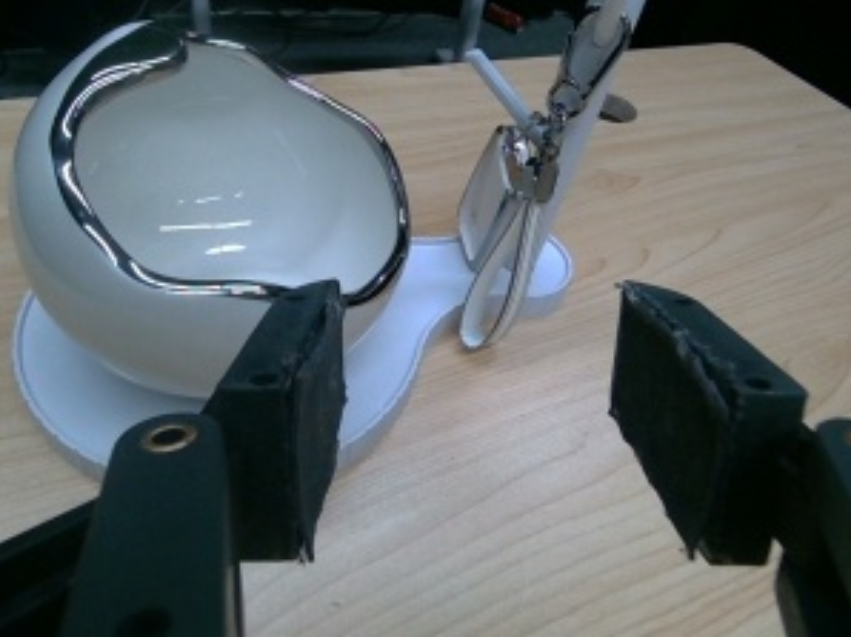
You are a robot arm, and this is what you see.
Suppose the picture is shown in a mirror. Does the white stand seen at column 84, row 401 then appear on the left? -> No
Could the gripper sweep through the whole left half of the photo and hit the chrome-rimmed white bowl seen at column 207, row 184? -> Yes
